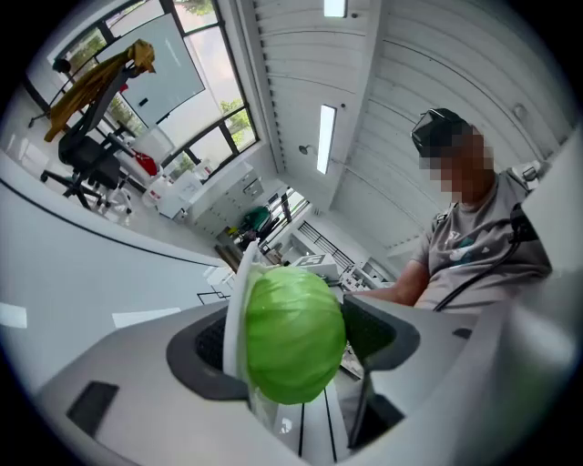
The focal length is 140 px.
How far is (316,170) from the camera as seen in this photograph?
3051 mm

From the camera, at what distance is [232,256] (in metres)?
3.181

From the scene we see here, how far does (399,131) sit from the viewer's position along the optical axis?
3.841ft

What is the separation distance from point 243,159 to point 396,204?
330.6 cm

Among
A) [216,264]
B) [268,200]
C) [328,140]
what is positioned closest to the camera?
[216,264]

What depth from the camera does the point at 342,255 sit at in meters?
6.704

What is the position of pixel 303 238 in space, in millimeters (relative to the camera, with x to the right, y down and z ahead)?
(569, 331, 7007)

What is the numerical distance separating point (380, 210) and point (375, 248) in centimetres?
130.0

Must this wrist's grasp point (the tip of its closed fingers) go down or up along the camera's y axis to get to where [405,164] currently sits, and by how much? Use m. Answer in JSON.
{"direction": "up", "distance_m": 0.969}

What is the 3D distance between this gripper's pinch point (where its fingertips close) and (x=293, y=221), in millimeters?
6886

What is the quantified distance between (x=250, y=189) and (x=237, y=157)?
33.75 inches

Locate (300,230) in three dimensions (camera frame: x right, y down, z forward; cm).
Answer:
(39.0, -9.1, 714.7)

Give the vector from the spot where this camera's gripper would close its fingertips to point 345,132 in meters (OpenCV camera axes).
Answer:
(0.712, -1.417, 1.453)

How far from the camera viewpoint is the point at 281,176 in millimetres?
4189

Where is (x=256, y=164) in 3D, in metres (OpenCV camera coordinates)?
(-0.937, -1.771, 3.294)

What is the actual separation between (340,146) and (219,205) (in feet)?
8.569

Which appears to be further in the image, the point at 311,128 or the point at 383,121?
the point at 311,128

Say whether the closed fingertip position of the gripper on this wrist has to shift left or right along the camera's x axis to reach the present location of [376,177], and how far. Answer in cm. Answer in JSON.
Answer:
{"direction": "right", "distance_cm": 137.7}

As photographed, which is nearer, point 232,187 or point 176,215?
point 176,215

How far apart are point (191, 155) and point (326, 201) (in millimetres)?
3353

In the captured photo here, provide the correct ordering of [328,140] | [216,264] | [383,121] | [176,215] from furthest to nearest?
[176,215] → [328,140] → [383,121] → [216,264]

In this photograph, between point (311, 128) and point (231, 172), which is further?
point (231, 172)

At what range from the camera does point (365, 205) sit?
2702 millimetres

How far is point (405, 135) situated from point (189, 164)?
3.600 m

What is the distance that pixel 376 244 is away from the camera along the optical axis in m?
3.346

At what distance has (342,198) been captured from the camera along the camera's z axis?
3164mm

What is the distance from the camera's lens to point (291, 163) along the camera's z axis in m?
3.576
